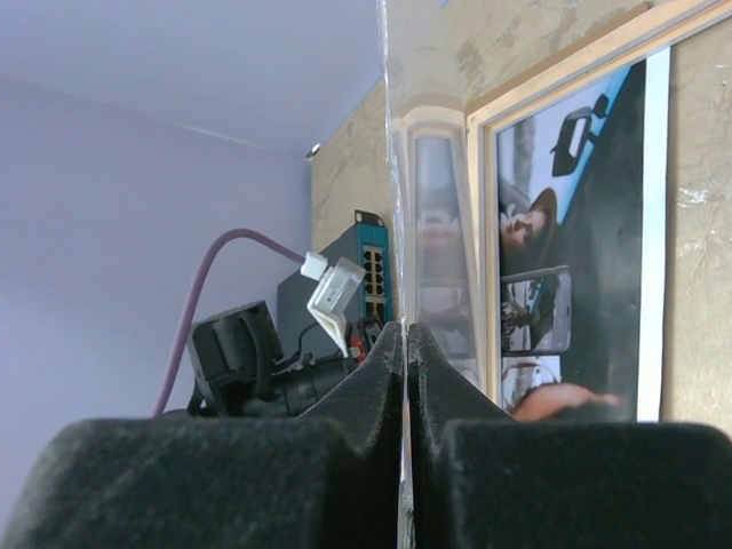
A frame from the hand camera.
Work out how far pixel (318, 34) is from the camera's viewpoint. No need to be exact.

67 centimetres

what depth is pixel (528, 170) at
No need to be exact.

42 centimetres

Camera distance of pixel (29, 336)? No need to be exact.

69 centimetres

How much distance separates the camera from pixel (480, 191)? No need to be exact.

46 centimetres

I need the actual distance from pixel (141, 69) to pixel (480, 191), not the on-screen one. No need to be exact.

54 centimetres

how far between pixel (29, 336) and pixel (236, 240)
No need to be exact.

31 centimetres

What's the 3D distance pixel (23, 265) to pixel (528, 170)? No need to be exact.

67 centimetres

